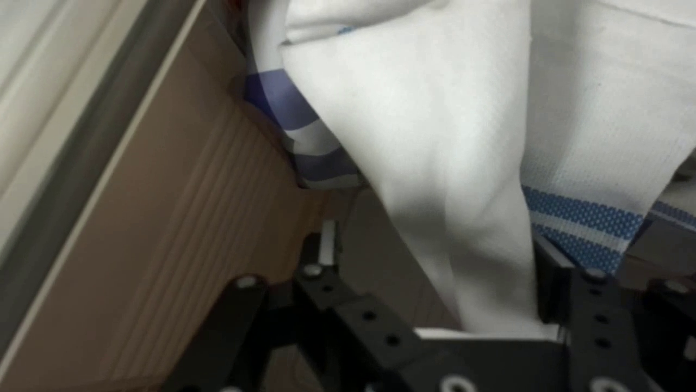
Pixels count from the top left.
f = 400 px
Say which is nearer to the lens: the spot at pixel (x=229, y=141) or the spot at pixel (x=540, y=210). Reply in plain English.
The spot at pixel (x=540, y=210) is in front.
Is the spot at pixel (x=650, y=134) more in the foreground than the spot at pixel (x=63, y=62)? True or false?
false
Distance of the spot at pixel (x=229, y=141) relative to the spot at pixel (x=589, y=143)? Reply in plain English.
I'd say 0.196 metres.
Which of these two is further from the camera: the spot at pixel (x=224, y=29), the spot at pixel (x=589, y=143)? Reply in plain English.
The spot at pixel (x=224, y=29), by depth.
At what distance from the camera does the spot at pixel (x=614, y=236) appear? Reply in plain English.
Estimated at 0.149 metres.
